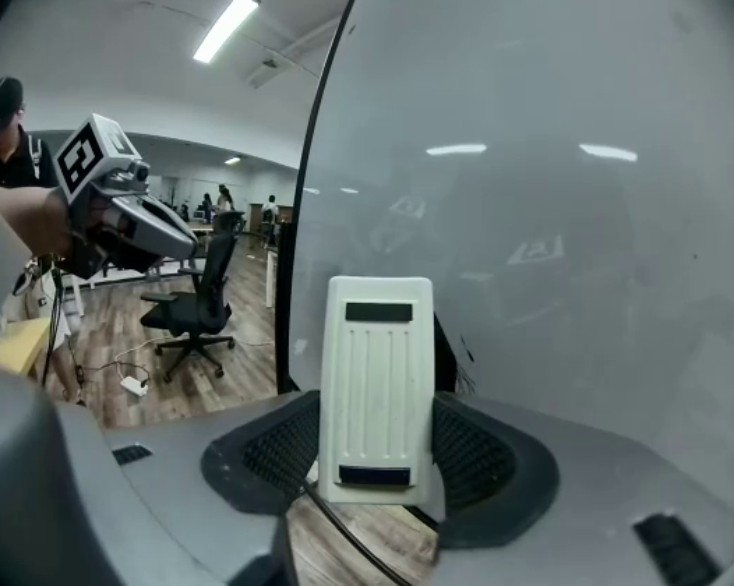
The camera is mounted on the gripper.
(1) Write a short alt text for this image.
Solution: A gripper holds a pale ribbed object beside a large shiny board in an office-like room.
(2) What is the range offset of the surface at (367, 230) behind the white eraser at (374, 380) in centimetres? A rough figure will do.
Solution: 14 cm
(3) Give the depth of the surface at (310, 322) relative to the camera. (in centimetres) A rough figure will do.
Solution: 34 cm
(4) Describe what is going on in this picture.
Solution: A gripper with dark textured pads holds a pale, ribbed rectangular object with two dark strips in front of a large glossy whiteboard-like surface. On the left, a person's arm is next to another grey gripper device that carries a cube with a black-and-white marker. Behind them is an office-like room with a wood-look floor, a black swivel chair and a few people in the distance.
